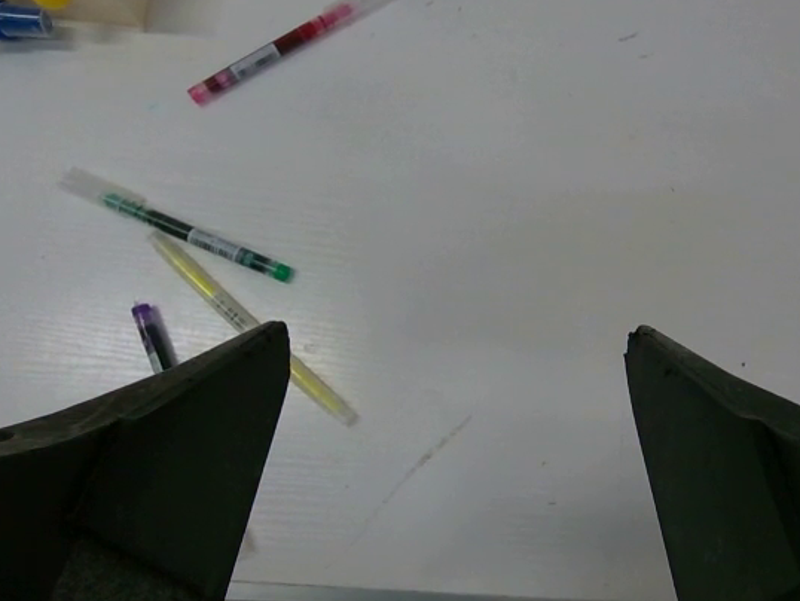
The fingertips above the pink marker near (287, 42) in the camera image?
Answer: no
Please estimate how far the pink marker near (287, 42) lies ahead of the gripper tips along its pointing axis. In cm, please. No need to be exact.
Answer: 25
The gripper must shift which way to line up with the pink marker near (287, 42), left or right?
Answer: left
